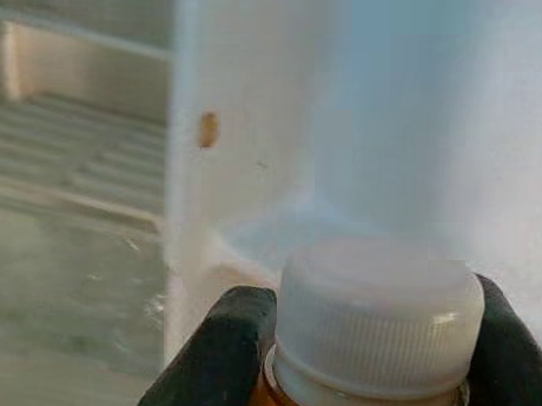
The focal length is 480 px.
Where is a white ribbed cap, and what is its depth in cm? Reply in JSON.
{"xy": [381, 314], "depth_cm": 5.9}
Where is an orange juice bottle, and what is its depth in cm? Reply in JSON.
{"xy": [363, 391], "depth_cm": 6.1}
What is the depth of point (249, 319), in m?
0.074
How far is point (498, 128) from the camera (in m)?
0.176
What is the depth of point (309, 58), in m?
0.181
